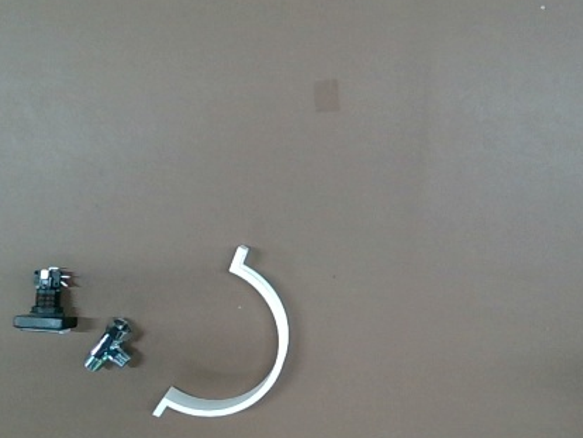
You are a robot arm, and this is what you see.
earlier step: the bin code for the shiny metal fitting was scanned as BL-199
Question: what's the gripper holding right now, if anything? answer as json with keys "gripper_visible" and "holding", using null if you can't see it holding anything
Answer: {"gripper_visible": false, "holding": null}

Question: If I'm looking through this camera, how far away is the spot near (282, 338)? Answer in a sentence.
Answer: The spot near (282, 338) appears at a camera distance of 21.3 in.

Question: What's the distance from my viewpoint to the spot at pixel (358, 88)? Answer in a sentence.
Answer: The distance from the camera to the spot at pixel (358, 88) is 20.9 in.

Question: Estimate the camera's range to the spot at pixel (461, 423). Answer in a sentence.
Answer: The camera is separated from the spot at pixel (461, 423) by 21.1 in.

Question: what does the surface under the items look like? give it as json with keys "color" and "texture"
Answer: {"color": "brown", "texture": "flat and mostly plain"}

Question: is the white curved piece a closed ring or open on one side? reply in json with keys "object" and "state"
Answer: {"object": "white curved piece", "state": "open"}

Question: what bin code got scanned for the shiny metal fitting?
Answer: it was BL-199

